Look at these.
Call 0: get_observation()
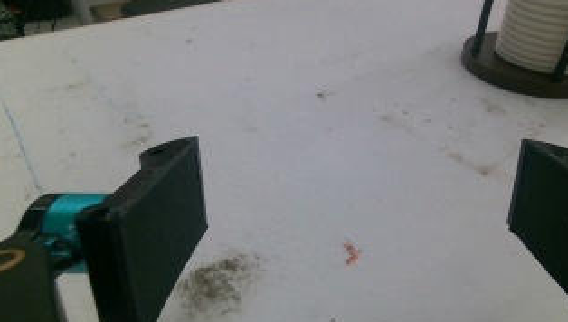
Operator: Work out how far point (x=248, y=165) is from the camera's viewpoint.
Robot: About 21.1 centimeters
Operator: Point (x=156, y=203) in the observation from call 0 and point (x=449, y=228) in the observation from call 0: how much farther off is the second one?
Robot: About 9.1 centimeters
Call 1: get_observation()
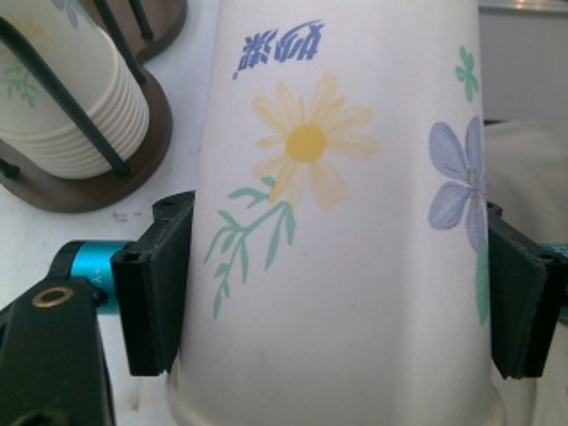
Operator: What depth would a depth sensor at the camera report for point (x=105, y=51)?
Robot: About 18.3 centimeters
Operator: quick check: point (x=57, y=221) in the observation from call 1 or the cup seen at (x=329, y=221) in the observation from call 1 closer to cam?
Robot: The cup seen at (x=329, y=221) in the observation from call 1
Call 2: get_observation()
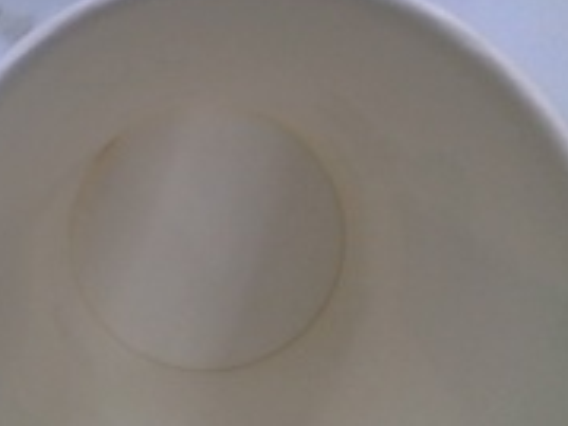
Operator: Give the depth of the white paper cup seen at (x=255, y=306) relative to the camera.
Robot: About 11.2 centimeters
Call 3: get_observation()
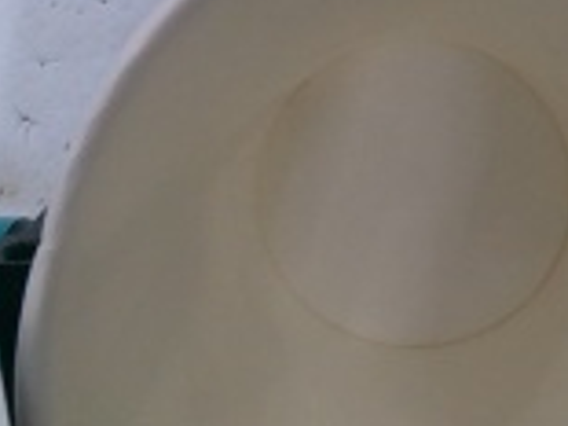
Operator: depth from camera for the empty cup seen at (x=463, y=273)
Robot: About 11.6 centimeters
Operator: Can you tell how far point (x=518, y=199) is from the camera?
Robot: About 11.0 centimeters
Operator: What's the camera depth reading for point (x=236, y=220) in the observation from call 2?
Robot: About 10.6 centimeters
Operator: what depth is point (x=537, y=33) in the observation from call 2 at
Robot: About 22.0 centimeters
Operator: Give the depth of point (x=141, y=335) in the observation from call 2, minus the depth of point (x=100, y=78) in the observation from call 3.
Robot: -7.3 centimeters
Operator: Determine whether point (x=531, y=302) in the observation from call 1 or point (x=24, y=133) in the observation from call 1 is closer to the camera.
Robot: Point (x=531, y=302) in the observation from call 1
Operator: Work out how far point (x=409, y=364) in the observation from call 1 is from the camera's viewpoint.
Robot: About 6.7 centimeters
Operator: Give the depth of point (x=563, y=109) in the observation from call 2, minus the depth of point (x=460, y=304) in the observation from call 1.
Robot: 14.8 centimeters
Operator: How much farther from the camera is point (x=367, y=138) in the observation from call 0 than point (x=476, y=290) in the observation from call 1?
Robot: 15.7 centimeters
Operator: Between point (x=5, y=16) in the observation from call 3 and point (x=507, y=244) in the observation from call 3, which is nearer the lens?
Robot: Point (x=507, y=244) in the observation from call 3
